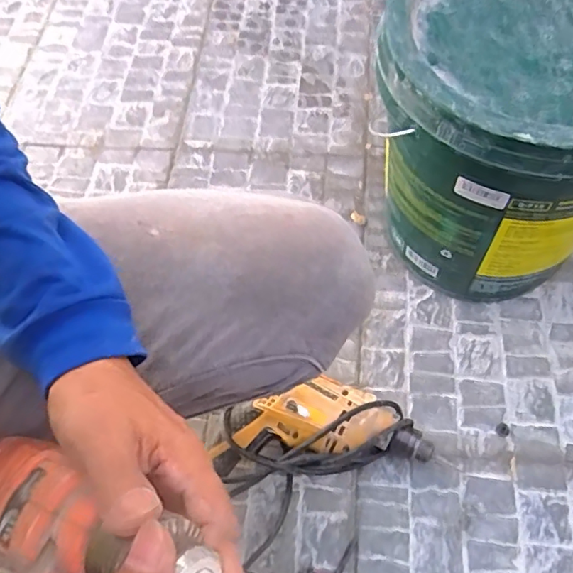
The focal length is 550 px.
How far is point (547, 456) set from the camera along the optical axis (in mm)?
619

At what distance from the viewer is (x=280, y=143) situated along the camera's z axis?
34.71 inches

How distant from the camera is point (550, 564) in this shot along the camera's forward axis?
1.851 feet

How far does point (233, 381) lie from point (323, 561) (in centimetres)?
30.3

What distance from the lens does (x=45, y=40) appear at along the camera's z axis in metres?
1.041

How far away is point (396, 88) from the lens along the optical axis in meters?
0.485

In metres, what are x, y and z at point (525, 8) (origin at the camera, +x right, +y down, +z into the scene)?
(0.233, -0.270, 0.511)

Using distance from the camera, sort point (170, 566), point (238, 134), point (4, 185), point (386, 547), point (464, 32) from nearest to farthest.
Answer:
point (170, 566) < point (4, 185) < point (464, 32) < point (386, 547) < point (238, 134)

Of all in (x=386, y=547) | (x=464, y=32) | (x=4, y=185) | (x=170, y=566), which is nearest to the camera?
(x=170, y=566)

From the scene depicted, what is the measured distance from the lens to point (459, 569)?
0.570 meters

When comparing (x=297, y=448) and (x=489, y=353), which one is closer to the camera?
(x=297, y=448)

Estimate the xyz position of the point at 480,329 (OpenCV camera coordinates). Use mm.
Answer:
(256, 56, 703)

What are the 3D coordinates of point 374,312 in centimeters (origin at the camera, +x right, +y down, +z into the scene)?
(11.9, 3.5, 72.5)

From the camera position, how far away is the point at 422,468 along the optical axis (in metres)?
0.627

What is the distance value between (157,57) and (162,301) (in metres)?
0.770

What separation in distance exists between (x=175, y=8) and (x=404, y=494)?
957 millimetres

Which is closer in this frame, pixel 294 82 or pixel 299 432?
pixel 299 432

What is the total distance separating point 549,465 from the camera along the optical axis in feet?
2.016

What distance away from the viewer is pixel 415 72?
1.536 feet

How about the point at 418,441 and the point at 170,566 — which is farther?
the point at 418,441

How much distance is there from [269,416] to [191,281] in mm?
285

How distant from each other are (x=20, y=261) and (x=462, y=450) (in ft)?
1.696

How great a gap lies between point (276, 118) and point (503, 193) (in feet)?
1.704
